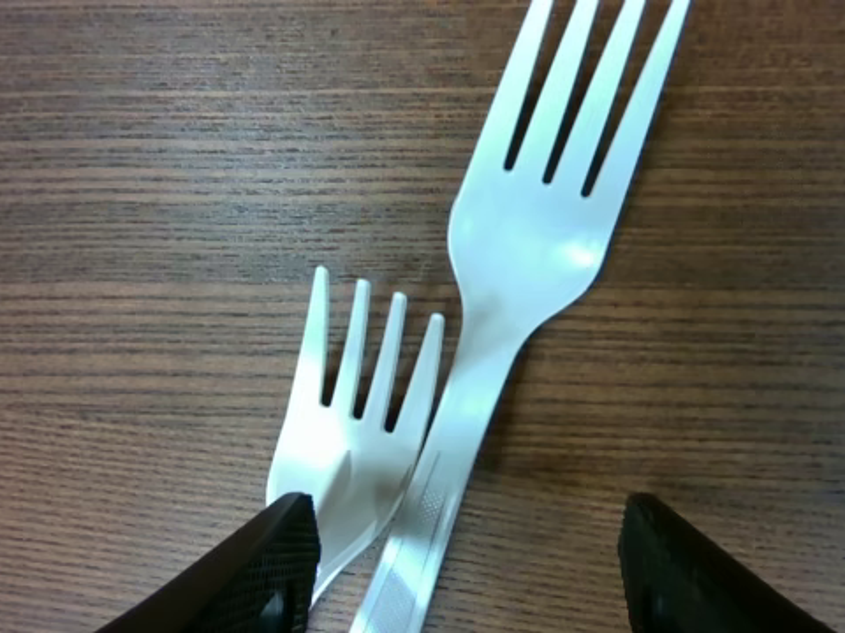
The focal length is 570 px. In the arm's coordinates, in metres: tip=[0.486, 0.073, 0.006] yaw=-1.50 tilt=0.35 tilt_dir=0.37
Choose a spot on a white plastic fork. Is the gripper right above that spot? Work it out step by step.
White plastic fork: at (342, 463)
Going straight down, the gripper lands at: (478, 482)
Offset right in the image ≈ -0.027 m
Offset up in the image ≈ 0.003 m
Image right, in the arm's axes = (cos(yaw), sin(yaw)) = (cos(-1.50), sin(-1.50)) = (0.071, -0.997)
Image up, in the arm's axes = (-sin(yaw), cos(yaw)) = (0.997, 0.071)
Move = offset right × image right + offset up × image up = -0.027 × (0.071, -0.997) + 0.003 × (0.997, 0.071) = (0.001, 0.027) m
New position = tip + move = (0.486, 0.073) + (0.001, 0.027) = (0.487, 0.100) m
Distance to move = √(0.001² + 0.027²) = 0.027 m
Lined up (within 0.02 m)? 0.027 ≥ 0.02, so no
